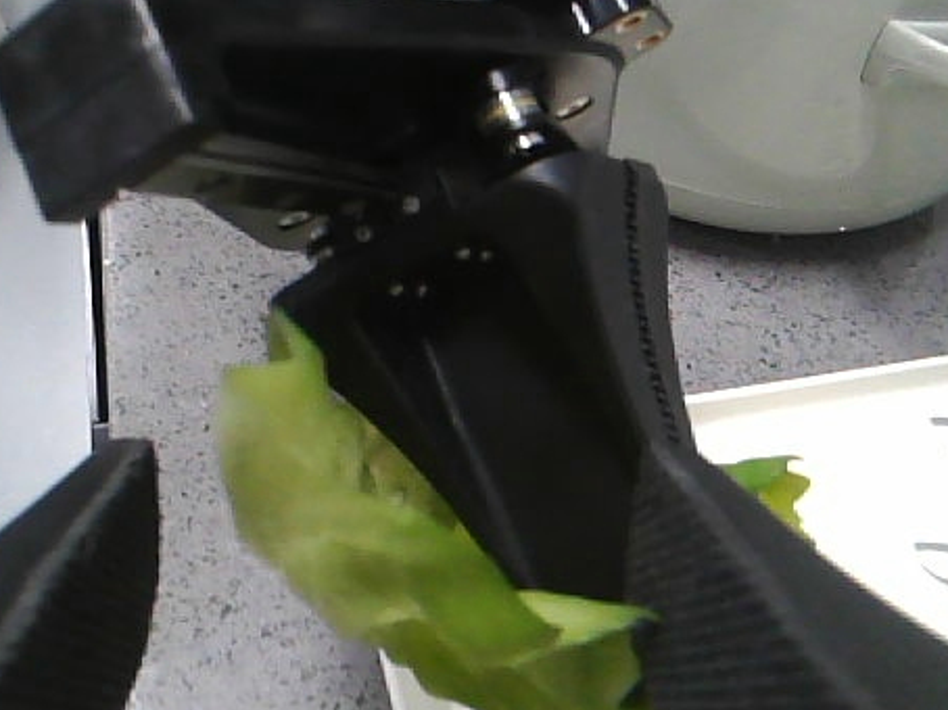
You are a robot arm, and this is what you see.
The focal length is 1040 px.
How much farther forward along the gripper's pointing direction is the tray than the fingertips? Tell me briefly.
The tray is 22.4 centimetres ahead.
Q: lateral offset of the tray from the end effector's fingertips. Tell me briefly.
Roughly 19.5 centimetres right.
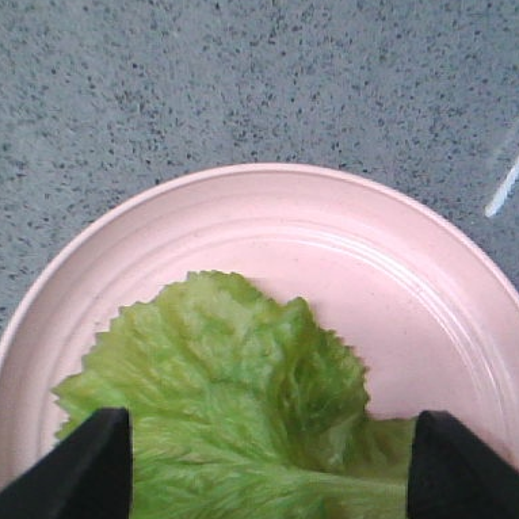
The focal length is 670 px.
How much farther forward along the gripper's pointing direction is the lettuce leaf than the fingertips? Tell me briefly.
The lettuce leaf is 8.7 centimetres ahead.
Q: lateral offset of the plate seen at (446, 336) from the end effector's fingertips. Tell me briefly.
Roughly 6.6 centimetres right.
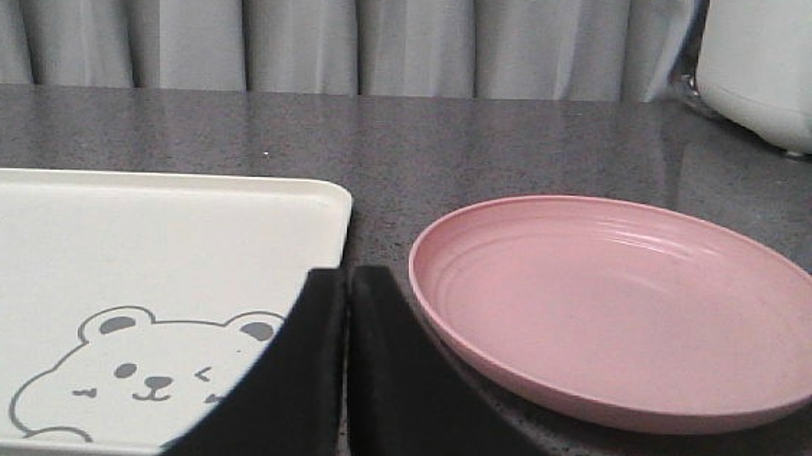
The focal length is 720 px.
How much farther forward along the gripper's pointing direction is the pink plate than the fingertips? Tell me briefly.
The pink plate is 20.0 centimetres ahead.
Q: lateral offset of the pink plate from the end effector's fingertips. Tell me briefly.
Roughly 14.0 centimetres right.
